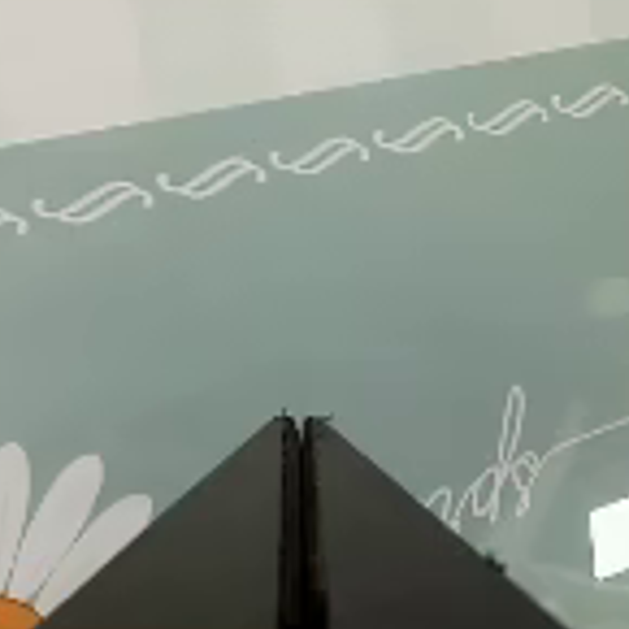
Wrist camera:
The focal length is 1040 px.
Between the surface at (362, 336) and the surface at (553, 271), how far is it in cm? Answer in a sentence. It comes to 7.5 centimeters.
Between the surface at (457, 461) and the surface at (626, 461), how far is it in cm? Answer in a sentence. It comes to 7.5 centimeters.
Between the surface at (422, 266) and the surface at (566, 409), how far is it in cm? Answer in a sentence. It comes to 7.9 centimeters.
